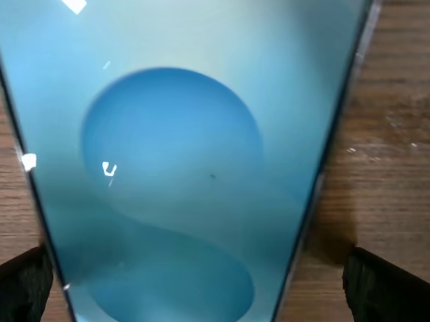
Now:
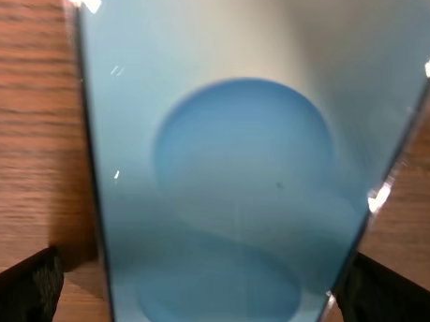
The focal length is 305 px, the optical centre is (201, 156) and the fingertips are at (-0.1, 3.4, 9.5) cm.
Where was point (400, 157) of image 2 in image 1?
[334, 144]
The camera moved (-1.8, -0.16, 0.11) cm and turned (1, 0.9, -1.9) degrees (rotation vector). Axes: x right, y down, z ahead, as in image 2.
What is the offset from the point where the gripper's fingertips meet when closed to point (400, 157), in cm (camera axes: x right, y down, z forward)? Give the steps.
Same point in image 1: (334, 144)
Lens distortion: small
Corrected for the turn = (334, 144) rotated by (-1, -0.9, 1.9) degrees = (329, 154)
Disparity in x = 329 - 400 = -71 px
Pixels from centre = 329 - 201 = 128 px
Depth = (focal length × move right - pixels from centre × move ahead) / disparity = (305 × (-1.8) - 128 × 0.11) / (-71) = (-549 - 14.08) / (-71) = -563.08 / (-71) = 7.9 cm
Right of the camera = (x - centre x) × depth / focal length = (400 - 201) × 7.9 / 305 = 5.2 cm
Down from the camera = (y - centre y) × depth / focal length = (157 - 156) × 7.9 / 305 = 0.0 cm
Offset = (right, down, depth) - fingertips = (5.2, 0.0, 7.9) - (-0.1, 3.4, 9.5) = (5.3, -3.4, -1.6) cm
Is that point where the fingertips would close? no
